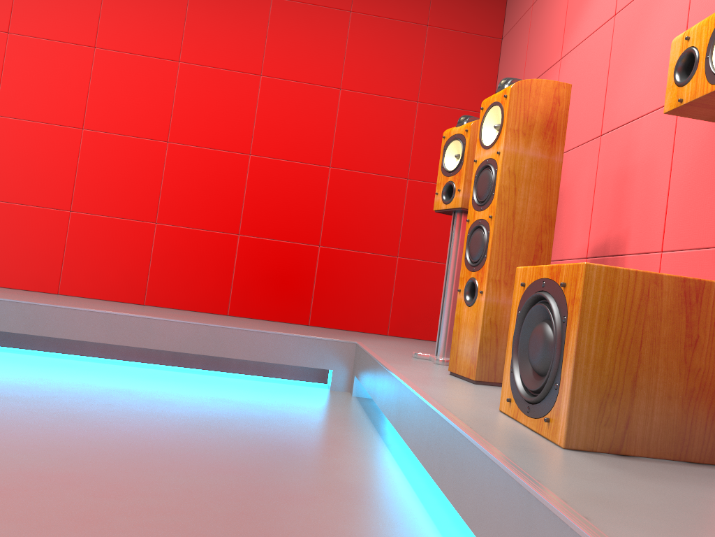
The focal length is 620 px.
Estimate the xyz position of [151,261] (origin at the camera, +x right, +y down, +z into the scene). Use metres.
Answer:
(-1.25, -0.04, 3.74)

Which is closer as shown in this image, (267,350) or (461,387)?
(461,387)

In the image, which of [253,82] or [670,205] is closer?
[670,205]

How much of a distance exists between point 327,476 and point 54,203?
2.83m

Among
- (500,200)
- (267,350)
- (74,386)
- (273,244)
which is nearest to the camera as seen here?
(500,200)

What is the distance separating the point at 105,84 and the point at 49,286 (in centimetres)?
126

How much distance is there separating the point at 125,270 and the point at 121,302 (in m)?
0.19

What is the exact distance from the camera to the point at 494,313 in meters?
2.02

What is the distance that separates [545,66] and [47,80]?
2.87m

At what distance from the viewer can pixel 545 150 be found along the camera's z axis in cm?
208

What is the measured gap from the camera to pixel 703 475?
3.67 ft

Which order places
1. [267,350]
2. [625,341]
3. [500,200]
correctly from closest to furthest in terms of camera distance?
[625,341] → [500,200] → [267,350]

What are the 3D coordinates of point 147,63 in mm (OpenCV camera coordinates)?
(-1276, -1247, 3767)

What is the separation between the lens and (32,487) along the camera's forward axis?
1300 mm

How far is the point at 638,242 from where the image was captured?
6.99 feet

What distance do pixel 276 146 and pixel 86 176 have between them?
115 cm

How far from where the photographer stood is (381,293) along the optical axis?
3900 millimetres

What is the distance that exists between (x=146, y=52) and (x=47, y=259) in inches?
54.2

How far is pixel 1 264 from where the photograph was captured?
364 cm

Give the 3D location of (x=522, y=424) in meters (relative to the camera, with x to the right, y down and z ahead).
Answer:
(0.37, 0.35, 1.39)

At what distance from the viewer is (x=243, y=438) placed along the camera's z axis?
6.33 feet

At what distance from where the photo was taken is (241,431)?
2.01m

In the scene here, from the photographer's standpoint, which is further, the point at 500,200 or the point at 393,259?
the point at 393,259
